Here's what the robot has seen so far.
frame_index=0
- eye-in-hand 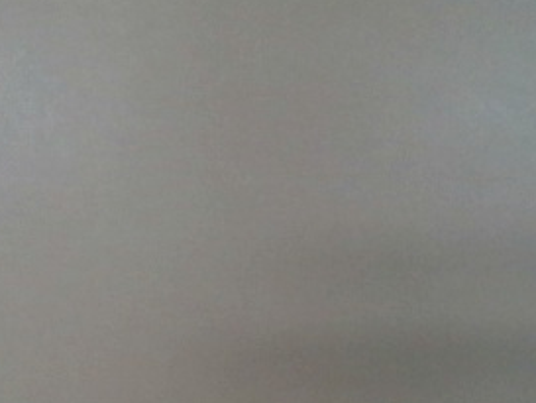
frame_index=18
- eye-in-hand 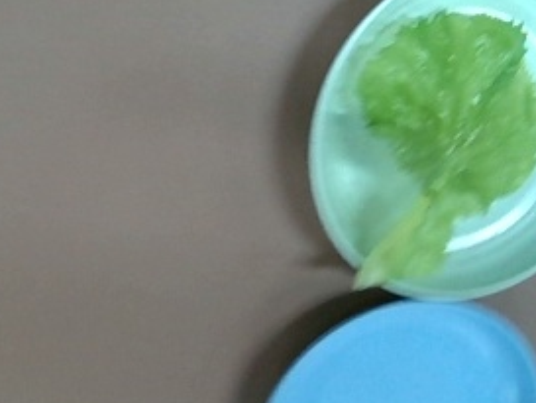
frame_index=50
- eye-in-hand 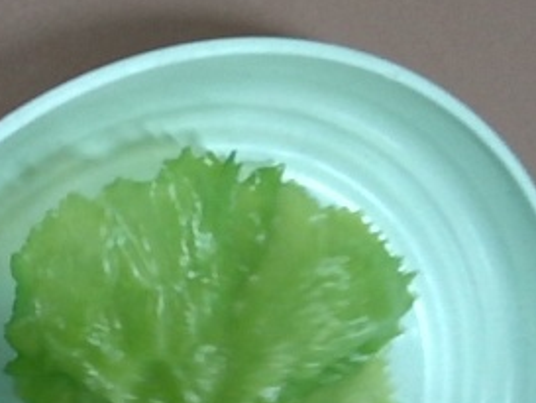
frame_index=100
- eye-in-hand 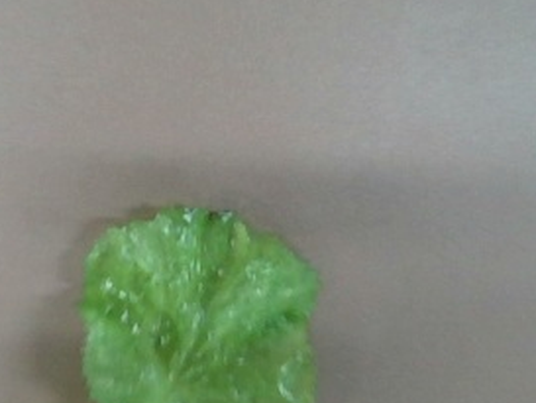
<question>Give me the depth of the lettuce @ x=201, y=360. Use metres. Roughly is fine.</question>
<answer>0.33 m</answer>
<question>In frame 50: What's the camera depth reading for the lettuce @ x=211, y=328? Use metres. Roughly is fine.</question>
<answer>0.16 m</answer>
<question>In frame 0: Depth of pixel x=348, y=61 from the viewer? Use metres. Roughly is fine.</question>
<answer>0.64 m</answer>
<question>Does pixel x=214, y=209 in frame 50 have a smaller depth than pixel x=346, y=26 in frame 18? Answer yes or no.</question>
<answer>Yes</answer>
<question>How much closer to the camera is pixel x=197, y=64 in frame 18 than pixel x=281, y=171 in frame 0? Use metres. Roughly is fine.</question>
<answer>0.21 m</answer>
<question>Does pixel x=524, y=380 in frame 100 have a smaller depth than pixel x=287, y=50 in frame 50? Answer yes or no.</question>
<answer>No</answer>
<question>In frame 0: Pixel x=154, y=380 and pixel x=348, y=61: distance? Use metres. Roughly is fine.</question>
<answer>0.31 m</answer>
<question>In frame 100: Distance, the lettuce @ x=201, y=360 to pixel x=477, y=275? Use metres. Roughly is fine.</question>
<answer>0.14 m</answer>
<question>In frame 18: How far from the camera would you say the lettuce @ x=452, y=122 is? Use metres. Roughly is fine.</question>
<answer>0.46 m</answer>
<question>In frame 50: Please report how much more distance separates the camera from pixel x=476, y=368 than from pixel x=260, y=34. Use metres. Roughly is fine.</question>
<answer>0.03 m</answer>
